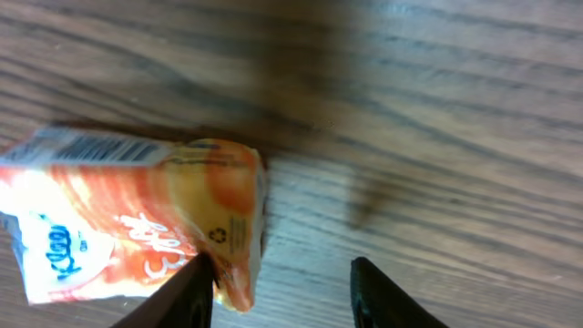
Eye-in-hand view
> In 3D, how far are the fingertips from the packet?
2.2 inches.
